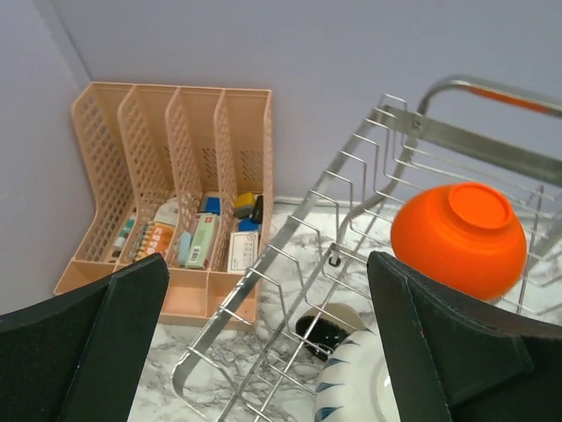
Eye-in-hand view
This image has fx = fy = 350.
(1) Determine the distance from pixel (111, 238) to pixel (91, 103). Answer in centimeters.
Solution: 26.3 centimeters
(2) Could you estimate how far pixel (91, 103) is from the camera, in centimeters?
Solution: 60.8 centimeters
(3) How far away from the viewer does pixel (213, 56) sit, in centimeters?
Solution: 56.7 centimeters
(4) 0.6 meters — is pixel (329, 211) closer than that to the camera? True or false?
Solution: false
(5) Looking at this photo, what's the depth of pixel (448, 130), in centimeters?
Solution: 38.2 centimeters
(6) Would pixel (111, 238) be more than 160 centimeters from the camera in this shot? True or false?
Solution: false
